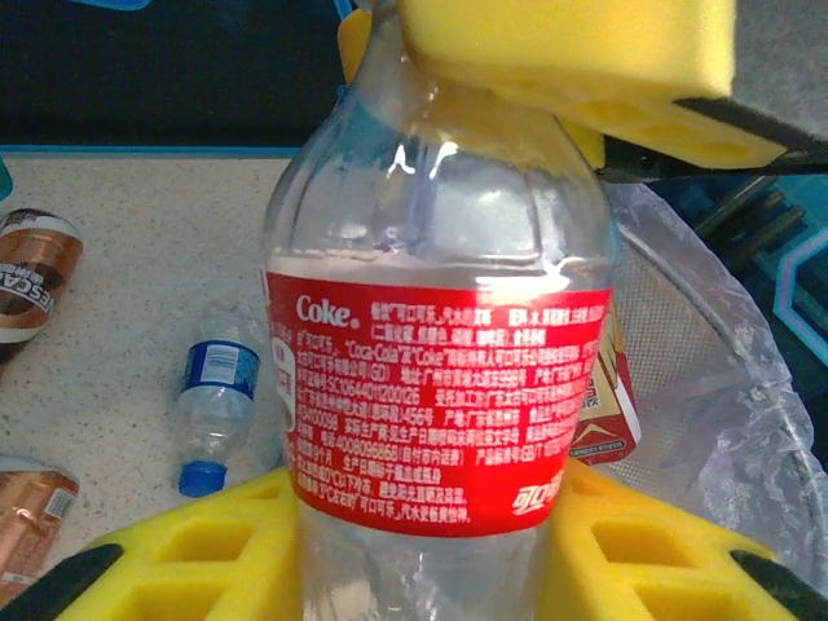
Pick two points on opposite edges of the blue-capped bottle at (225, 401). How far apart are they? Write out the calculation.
Physical size ≈ 5.4 cm
Endpoints: (180, 394), (253, 406)
Apparent size = √((253 − 180)² + (406 − 394)²) = 74 px
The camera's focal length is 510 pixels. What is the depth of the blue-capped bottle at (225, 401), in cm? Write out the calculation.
Distance = focal length × physical size ÷ apparent size = 510 × 5.4 ÷ 74 = 37.2 cm
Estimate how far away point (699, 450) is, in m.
0.306
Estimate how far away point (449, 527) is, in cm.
6.2
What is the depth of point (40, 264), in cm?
36.6
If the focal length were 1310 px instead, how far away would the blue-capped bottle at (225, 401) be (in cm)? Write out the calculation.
Distance = focal length × physical size ÷ apparent size = 1310 × 5.4 ÷ 74 = 95.6 cm
